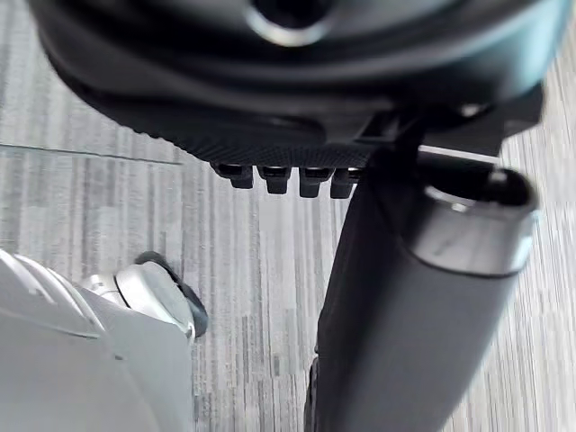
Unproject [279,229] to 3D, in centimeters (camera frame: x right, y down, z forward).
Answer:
(-4.8, -0.4, 65.6)

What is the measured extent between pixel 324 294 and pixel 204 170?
41.5cm

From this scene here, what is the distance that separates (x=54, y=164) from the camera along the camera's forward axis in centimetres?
48.1

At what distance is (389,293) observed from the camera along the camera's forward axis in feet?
0.14

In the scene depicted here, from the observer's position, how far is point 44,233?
466 millimetres

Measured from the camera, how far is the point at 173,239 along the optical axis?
0.55 meters

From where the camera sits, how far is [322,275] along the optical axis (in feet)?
2.29

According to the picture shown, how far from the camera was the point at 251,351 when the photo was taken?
23.57 inches

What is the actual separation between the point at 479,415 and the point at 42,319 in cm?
122.0

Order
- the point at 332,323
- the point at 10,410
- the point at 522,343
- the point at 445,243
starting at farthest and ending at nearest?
the point at 522,343, the point at 10,410, the point at 332,323, the point at 445,243

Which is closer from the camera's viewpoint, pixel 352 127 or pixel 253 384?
pixel 352 127

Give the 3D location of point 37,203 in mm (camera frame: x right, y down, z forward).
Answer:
(-454, -47, 465)

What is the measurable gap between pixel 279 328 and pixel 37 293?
52.5 cm

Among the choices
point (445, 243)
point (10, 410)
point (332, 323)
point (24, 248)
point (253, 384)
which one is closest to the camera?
point (445, 243)

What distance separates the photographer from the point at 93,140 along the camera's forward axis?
510mm

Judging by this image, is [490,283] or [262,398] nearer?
[490,283]

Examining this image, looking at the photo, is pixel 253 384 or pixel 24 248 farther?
pixel 253 384

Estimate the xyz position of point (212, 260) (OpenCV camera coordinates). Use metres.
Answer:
(-0.186, 0.065, 0.582)

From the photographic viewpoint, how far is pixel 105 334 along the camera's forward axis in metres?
0.19

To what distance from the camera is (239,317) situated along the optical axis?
0.60 meters

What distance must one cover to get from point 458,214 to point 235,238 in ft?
1.95

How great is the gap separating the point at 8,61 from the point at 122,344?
1.995ft

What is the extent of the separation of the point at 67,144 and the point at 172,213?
21.4 cm
